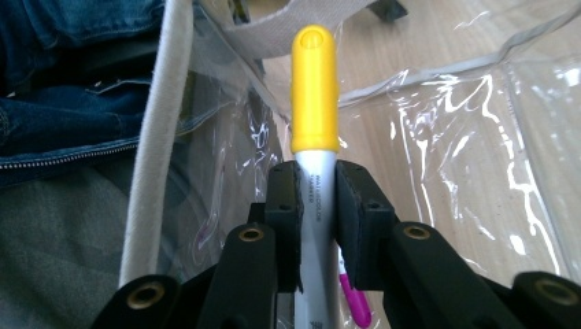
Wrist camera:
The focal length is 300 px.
Suppose you tipped the photo onto its side so its top edge faced right. Which of the yellow-capped marker at (315, 85) or the magenta marker at (355, 306) would sit nearer the right edge?
the yellow-capped marker
In a depth map where nearer surfaces are rendered brighter, which of the magenta marker at (355, 306) or the yellow-capped marker at (315, 85) would appear brighter?
the yellow-capped marker
Scrolling through this picture from its lower end, which of the magenta marker at (355, 306) or the yellow-capped marker at (315, 85) do you come across first?
the magenta marker
